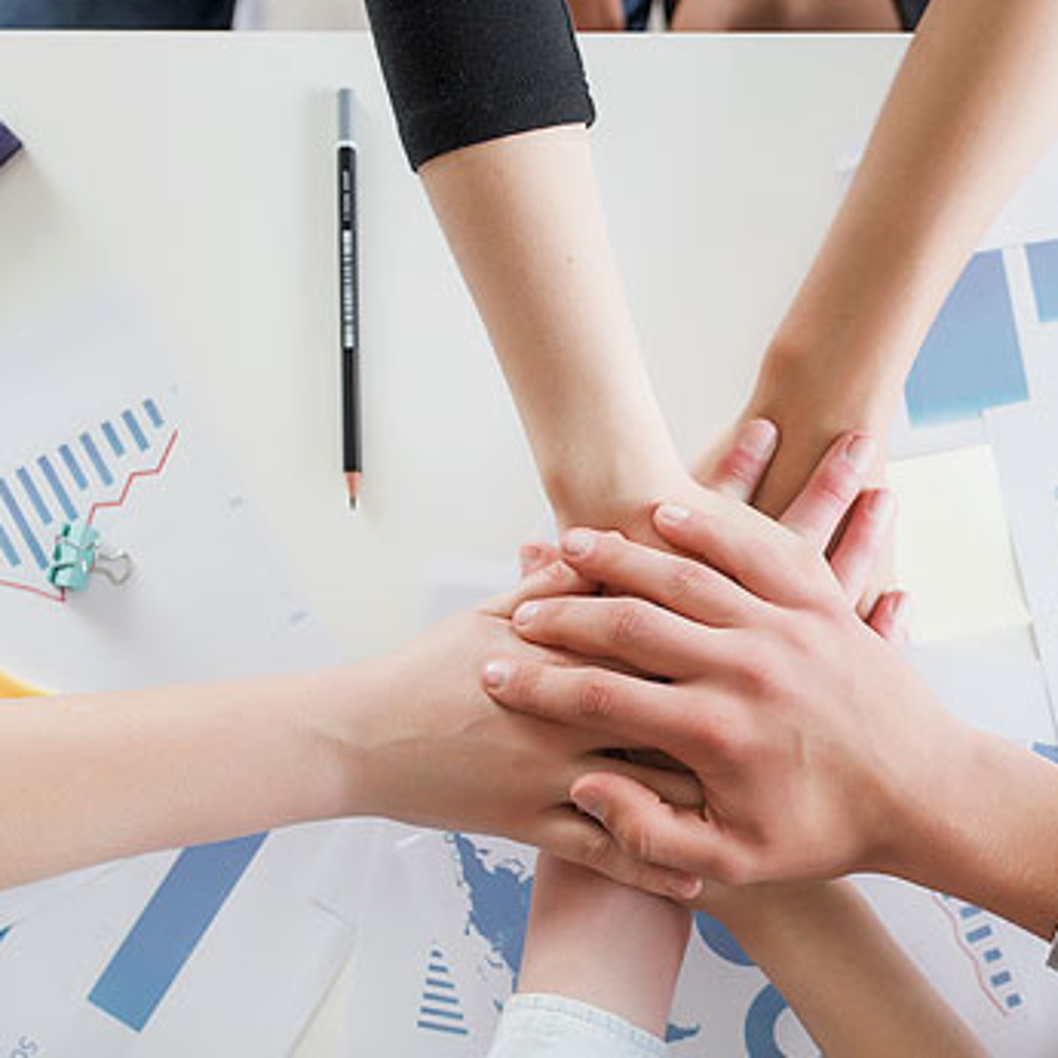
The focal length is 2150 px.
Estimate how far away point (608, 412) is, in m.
0.85
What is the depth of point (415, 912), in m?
0.87
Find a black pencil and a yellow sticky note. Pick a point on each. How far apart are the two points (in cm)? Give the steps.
Black pencil: pixel (348, 302), depth ≈ 88.0 cm
Yellow sticky note: pixel (955, 547), depth ≈ 89.7 cm
Offset in the image plane ≈ 26.9 cm
Depth offset = 89.7 - 88.0 = 1.7 cm
Straight-line distance = √(offset in the image plane² + depth offset²) = √(26.9² + 1.7²) = 27.0 cm
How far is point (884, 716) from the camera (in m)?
0.84
